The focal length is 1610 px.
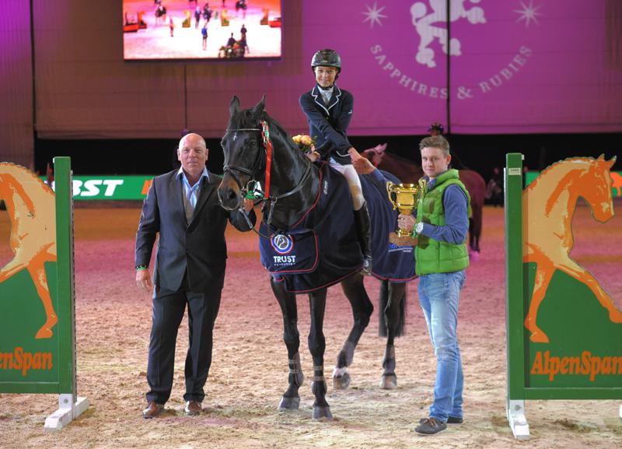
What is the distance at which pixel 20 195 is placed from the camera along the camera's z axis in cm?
927

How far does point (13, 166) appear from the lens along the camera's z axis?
9336 mm

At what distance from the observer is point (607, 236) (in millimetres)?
28172

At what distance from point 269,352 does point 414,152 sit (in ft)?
97.2

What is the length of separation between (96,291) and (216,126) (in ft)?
75.2

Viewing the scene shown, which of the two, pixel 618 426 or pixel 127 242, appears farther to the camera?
pixel 127 242

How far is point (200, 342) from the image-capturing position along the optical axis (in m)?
9.53

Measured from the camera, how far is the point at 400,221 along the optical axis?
8359 mm

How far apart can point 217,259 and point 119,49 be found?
31.4 metres

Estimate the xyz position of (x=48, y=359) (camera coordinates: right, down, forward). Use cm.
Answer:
(-151, 78, 930)

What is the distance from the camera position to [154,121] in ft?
134

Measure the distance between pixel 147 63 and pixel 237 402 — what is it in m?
31.2

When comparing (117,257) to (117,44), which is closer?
(117,257)

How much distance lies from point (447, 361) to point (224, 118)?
32540 mm

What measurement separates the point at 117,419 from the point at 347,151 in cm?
245

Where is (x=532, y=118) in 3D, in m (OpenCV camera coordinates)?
(5.40, -2.57, 39.28)

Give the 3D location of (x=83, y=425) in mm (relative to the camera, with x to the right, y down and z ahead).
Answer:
(-1264, 1115, 8977)

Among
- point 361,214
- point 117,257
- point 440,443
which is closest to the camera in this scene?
point 440,443

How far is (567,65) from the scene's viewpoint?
3891 cm

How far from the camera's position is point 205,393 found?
10320 mm

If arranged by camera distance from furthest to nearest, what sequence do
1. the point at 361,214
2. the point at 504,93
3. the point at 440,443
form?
the point at 504,93 → the point at 361,214 → the point at 440,443

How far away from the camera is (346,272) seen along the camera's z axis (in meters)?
9.93

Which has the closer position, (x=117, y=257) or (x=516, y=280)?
(x=516, y=280)
